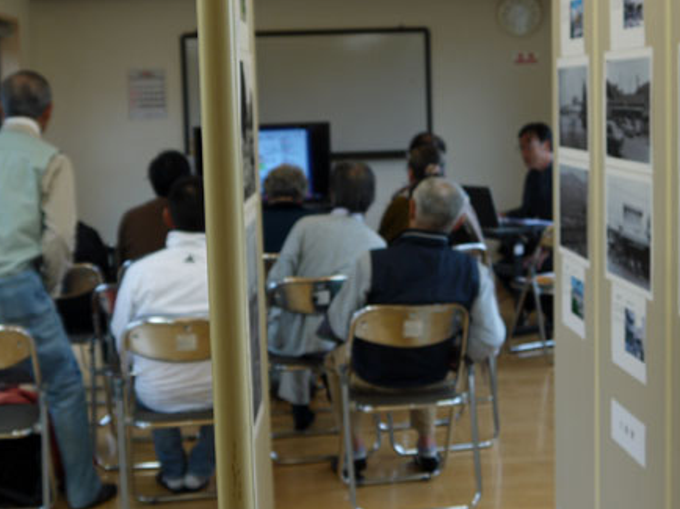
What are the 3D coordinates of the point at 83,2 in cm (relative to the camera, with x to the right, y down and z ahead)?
(-203, -200, 839)

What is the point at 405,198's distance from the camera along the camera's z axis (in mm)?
5414

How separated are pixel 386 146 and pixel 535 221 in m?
2.45

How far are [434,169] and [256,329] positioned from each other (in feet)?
13.1

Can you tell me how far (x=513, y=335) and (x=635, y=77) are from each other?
4.19 metres

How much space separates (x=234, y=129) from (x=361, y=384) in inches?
108

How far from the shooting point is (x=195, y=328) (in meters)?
3.59

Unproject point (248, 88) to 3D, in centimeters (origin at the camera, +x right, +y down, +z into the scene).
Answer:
(-16, -29, 185)

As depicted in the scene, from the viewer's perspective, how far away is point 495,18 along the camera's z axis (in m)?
8.61

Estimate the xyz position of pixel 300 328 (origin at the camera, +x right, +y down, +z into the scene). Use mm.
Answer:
(-168, 310, 4512)

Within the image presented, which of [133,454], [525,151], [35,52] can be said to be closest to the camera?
[133,454]

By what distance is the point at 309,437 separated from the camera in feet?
16.1

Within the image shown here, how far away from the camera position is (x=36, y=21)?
8.38 meters

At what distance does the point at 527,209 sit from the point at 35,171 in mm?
3720

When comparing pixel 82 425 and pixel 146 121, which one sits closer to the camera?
pixel 82 425

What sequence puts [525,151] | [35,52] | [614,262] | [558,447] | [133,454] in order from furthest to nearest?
1. [35,52]
2. [525,151]
3. [133,454]
4. [558,447]
5. [614,262]

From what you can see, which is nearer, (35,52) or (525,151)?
(525,151)

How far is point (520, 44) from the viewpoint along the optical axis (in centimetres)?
867

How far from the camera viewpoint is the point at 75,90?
333 inches

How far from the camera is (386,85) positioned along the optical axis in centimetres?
856

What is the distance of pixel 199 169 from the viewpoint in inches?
310

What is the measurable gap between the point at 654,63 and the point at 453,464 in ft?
8.27

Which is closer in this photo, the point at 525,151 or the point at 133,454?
the point at 133,454
